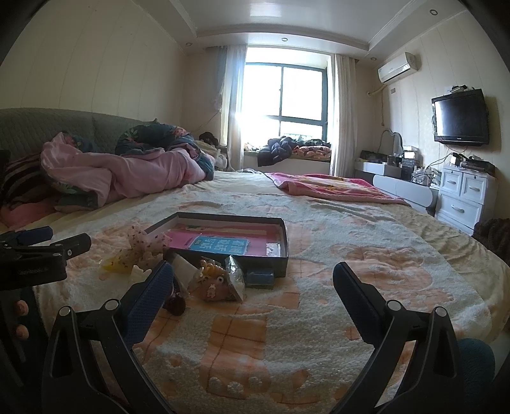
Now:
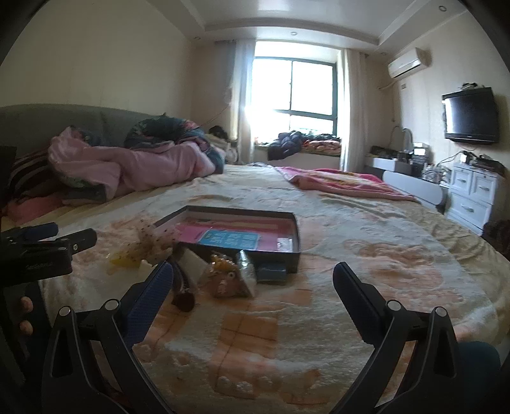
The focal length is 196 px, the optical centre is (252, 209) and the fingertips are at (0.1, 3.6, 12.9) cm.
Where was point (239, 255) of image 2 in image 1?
[228, 260]
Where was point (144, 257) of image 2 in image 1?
[136, 263]
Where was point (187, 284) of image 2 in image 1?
[177, 289]
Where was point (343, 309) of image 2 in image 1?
[331, 311]
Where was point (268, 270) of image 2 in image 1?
[256, 274]
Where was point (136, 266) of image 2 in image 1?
[128, 272]
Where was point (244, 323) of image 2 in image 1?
[234, 326]
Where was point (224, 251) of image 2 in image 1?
[214, 256]
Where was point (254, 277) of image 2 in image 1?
[243, 281]
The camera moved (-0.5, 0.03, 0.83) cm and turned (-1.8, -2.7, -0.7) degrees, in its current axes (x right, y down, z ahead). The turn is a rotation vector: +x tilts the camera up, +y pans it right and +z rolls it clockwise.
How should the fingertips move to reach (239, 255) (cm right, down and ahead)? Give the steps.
Match in image 1: (228, 260)
Lens distortion: small
With the camera's turn undone = (228, 260) rotated by (1.8, 2.7, 0.7) degrees = (237, 253)
Parallax in x = 237 - 239 = -2 px, too small to triangulate
Depth by eye ≈ 27.3 cm
Right of the camera ≈ -1.9 cm
Down from the camera ≈ 6.6 cm
From the fingertips = (right, down, depth) - fingertips = (-1.9, 6.6, 27.3) - (0.1, 3.6, 12.9) = (-2.0, 3.0, 14.4) cm
Between the fingers? no
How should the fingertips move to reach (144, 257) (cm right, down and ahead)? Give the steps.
Match in image 1: (136, 263)
Lens distortion: too large to triangulate
Depth by eye ≈ 27.4 cm
Right of the camera ≈ -17.4 cm
Down from the camera ≈ 7.8 cm
From the fingertips = (right, down, depth) - fingertips = (-17.4, 7.8, 27.4) - (0.1, 3.6, 12.9) = (-17.5, 4.2, 14.5) cm
Between the fingers? no
